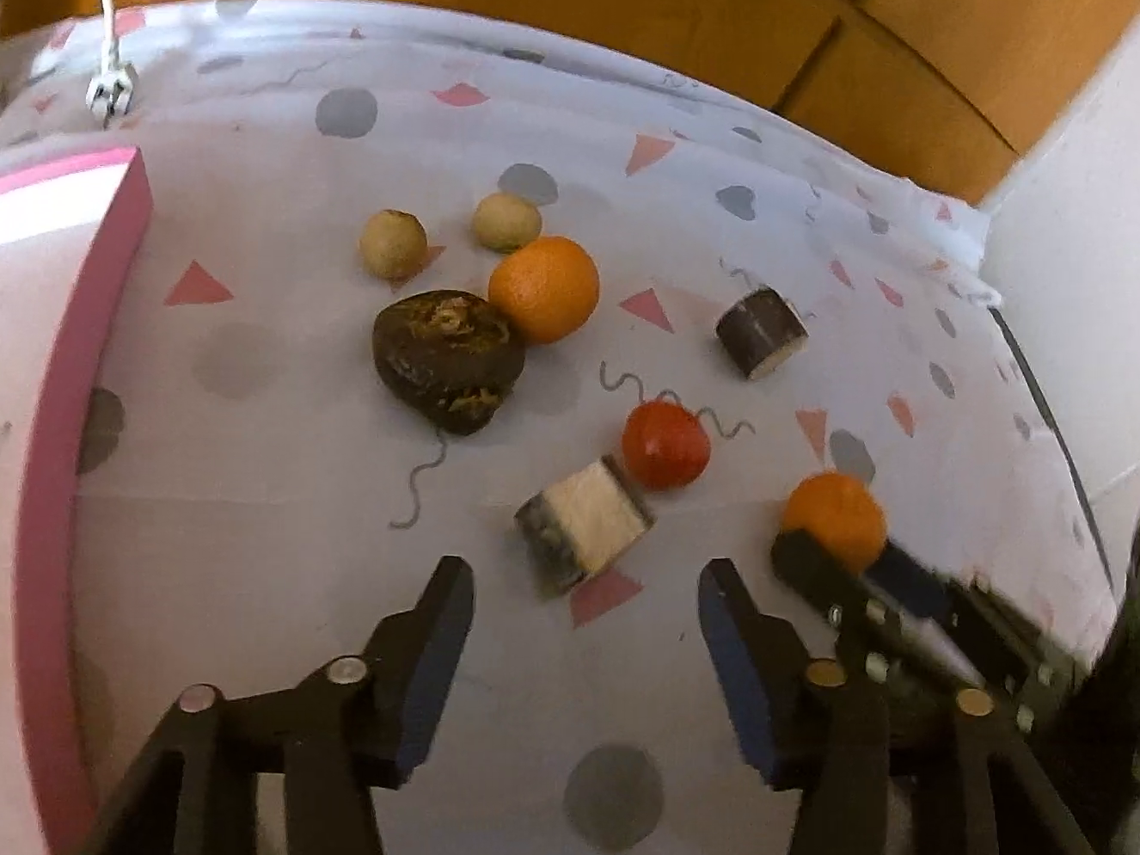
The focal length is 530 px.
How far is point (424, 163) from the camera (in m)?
0.216
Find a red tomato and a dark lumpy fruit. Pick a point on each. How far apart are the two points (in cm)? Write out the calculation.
Red tomato: at (666, 447), depth ≈ 16.2 cm
Dark lumpy fruit: at (447, 351), depth ≈ 14.4 cm
Offset in the image plane ≈ 6.9 cm
Depth offset = 16.2 - 14.4 = 1.8 cm
Straight-line distance = √(offset in the image plane² + depth offset²) = √(6.9² + 1.8²) = 7.1 cm
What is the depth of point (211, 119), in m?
0.173
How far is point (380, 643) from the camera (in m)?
0.083
